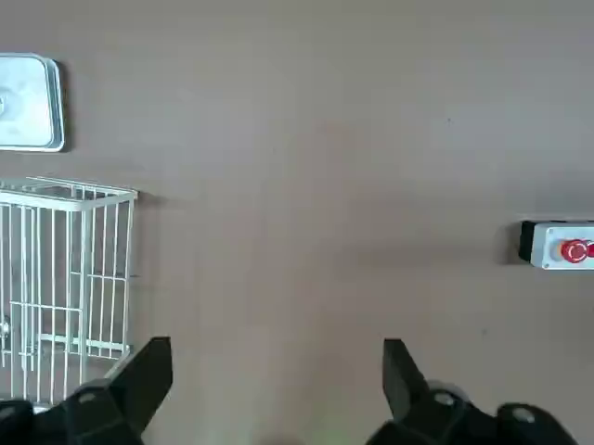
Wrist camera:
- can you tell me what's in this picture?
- a robot gripper's two black fingers reach in over a plain brownish surface, with a white wire basket and a shiny metal lid or tray on the left and a small box with a red button on the right.
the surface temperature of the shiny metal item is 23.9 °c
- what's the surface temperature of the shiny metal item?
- it's 23.9 °c.
- Tell me how much more distant the point at (355, 384) is than the point at (450, 84). Use inches.
- By about 3.9in.
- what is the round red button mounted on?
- a small grey and black box
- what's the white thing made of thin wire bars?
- a wire basket
- How distant is the control box at (560, 247) from the point at (246, 225)? Use inches.
- Estimated: 20.2in.
